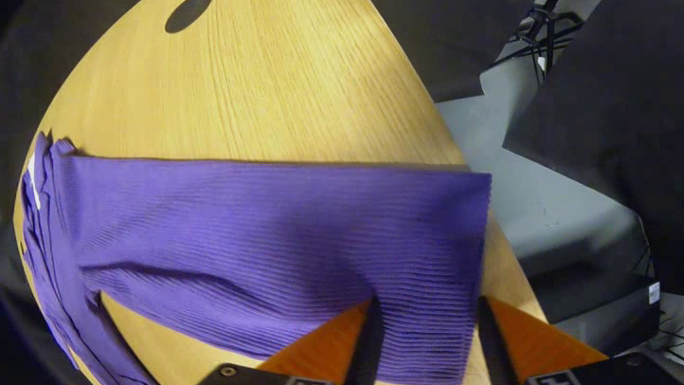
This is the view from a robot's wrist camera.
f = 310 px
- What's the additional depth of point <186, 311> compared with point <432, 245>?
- Approx. 3.6 cm.
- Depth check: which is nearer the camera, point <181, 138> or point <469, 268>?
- Point <469, 268>.
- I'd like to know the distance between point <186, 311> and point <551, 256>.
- Approx. 98.7 cm.
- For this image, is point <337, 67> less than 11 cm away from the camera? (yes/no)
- No.
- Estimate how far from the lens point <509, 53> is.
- Approx. 79.0 cm.
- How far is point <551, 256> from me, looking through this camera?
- Approx. 78.0 cm.
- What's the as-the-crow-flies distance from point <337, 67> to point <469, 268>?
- Approx. 13.7 cm.
